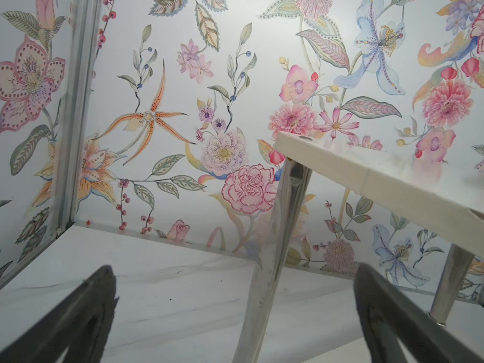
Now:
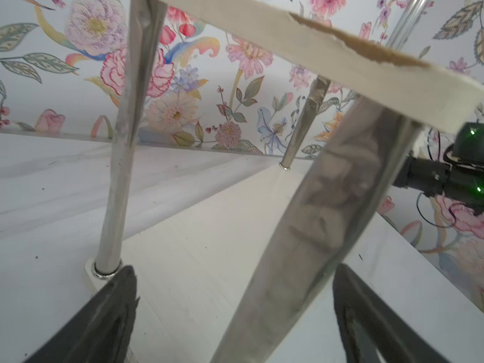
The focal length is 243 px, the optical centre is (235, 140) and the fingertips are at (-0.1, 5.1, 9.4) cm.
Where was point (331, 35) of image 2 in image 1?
out of view
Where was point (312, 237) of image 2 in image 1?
out of view
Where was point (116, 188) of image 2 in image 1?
[252, 327]
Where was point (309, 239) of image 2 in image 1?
out of view
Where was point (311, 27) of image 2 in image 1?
out of view
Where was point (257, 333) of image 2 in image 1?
out of view
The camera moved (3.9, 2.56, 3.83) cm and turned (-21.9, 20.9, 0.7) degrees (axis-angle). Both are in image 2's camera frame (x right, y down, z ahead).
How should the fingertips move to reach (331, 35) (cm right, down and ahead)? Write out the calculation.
Same point in image 1: out of view, so can't triangulate
Depth by eye ≈ 8.6 cm
Right of the camera ≈ 3.4 cm
Down from the camera ≈ -3.5 cm
From the fingertips = (right, down, depth) − fingertips = (3.4, -3.5, 8.6) − (-0.1, 5.1, 9.4) = (3.5, -8.6, -0.8) cm
If I closed now, would that point be between the fingertips? no
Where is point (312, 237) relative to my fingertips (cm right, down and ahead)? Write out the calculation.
Same point in image 1: out of view, so can't triangulate
Depth by eye ≈ 12.1 cm
Right of the camera ≈ 3.8 cm
Down from the camera ≈ 4.5 cm
From the fingertips = (right, down, depth) − fingertips = (3.8, 4.5, 12.1) − (-0.1, 5.1, 9.4) = (3.9, -0.6, 2.7) cm
If I closed now, would that point be between the fingertips? no
